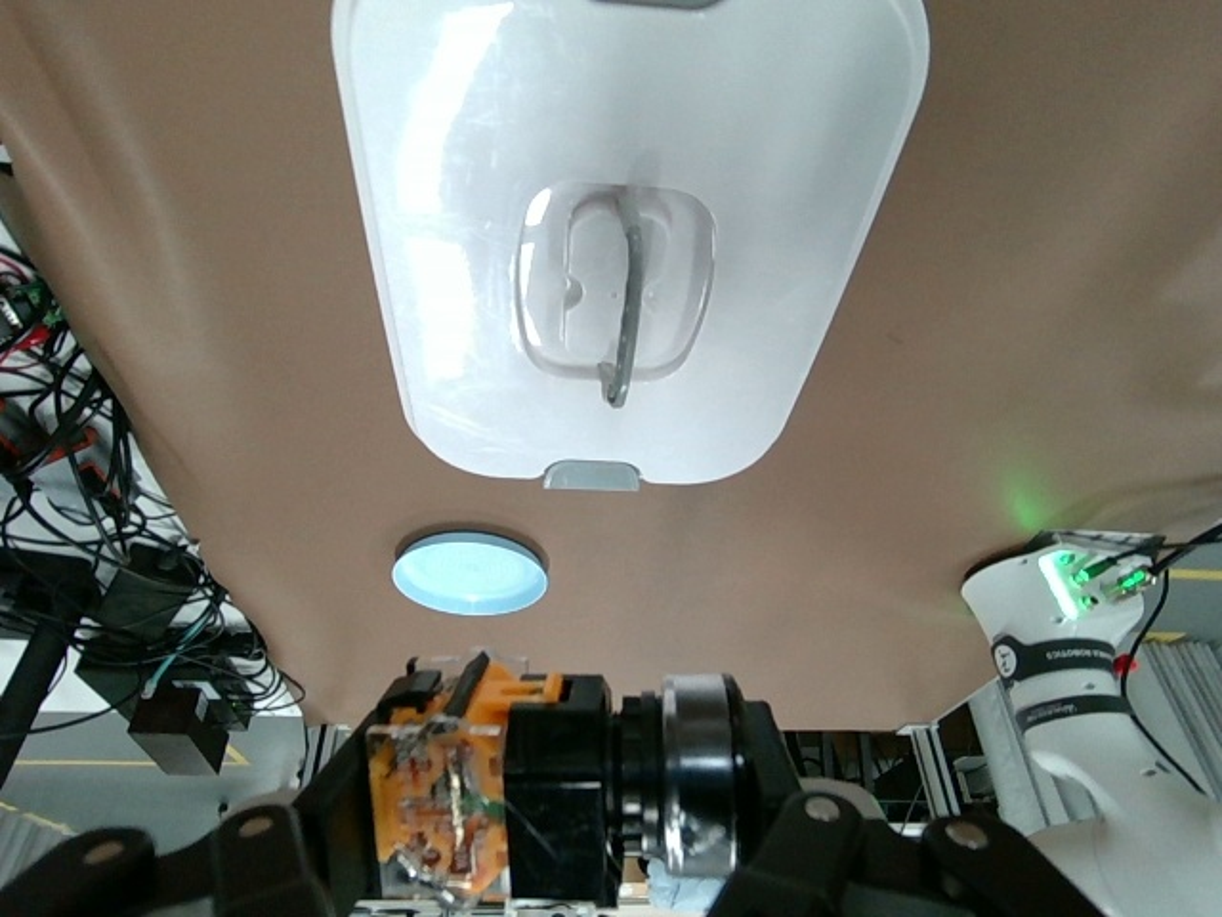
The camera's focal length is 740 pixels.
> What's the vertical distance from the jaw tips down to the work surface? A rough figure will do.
The drop is 40cm.
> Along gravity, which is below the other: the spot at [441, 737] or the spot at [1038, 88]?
It's the spot at [1038, 88].
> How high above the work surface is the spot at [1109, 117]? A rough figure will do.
Its height is 0cm.
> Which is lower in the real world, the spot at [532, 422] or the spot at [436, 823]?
The spot at [532, 422] is lower.
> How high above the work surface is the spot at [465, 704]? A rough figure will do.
Its height is 40cm.
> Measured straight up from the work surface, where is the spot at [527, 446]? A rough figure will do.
Its height is 15cm.
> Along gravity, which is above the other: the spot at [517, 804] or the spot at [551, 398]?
The spot at [517, 804] is higher.
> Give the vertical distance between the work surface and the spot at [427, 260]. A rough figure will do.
It's 15cm up.
